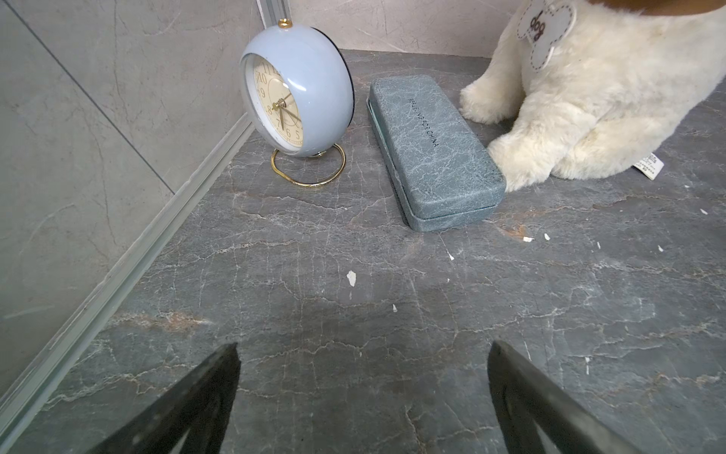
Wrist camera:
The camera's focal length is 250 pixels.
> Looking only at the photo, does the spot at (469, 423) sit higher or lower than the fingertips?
The spot at (469, 423) is lower in the photo.
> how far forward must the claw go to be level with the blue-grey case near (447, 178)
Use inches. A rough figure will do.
Approximately 4 inches.
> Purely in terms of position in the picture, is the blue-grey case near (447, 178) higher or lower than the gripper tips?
In the picture, the blue-grey case near (447, 178) appears higher than the gripper tips.
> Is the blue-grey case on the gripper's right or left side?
Pretty sure it's right.
